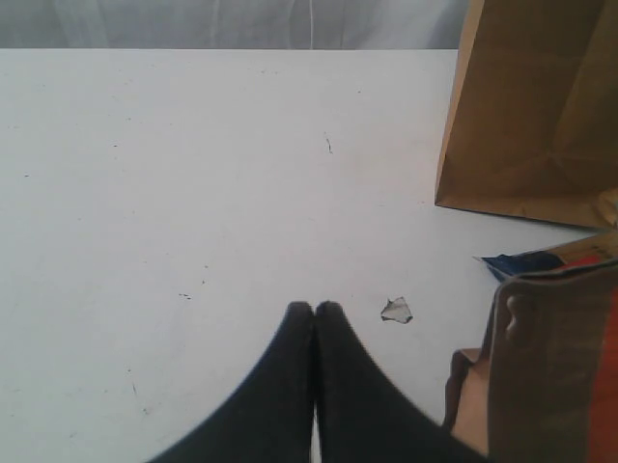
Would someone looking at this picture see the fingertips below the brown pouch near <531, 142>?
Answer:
Yes.
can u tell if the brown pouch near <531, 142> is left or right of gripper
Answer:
The answer is right.
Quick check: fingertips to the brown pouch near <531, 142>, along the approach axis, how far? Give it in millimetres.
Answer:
Looks like 260 millimetres.
